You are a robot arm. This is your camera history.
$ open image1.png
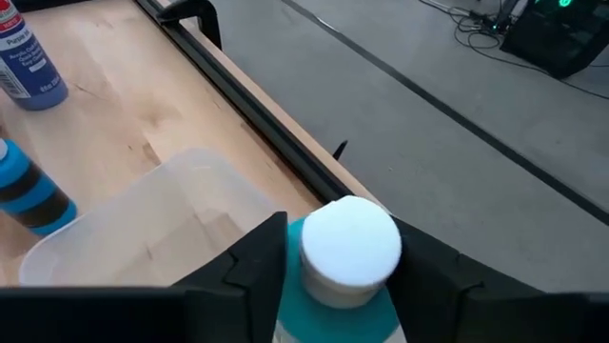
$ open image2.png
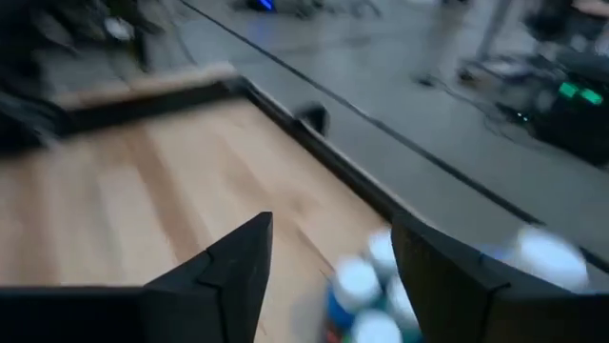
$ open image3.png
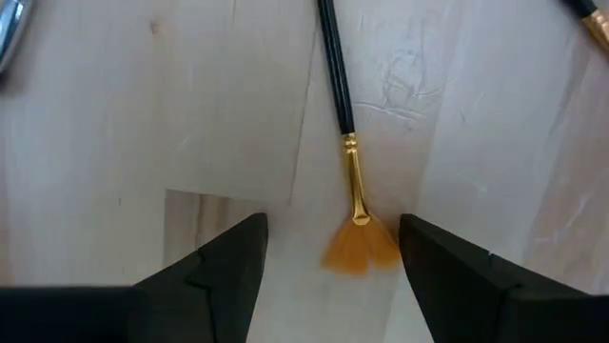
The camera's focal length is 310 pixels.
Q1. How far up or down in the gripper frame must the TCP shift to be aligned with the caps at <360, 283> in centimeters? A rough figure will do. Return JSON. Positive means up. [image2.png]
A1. {"up_cm": -7}

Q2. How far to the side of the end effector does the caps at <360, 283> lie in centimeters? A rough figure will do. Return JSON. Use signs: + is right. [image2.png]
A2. {"right_cm": 2}

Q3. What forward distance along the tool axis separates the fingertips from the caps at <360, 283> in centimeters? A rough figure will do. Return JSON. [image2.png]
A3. {"answer_cm": 6}

